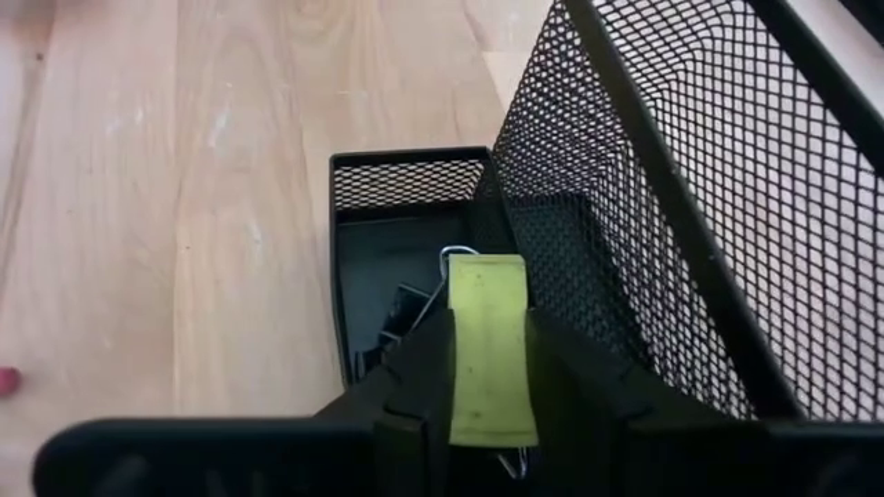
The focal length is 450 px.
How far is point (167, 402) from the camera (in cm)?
13.2
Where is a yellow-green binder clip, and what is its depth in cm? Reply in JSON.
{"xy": [486, 344], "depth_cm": 10.3}
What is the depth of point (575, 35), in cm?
9.9
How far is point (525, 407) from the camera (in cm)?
9.9
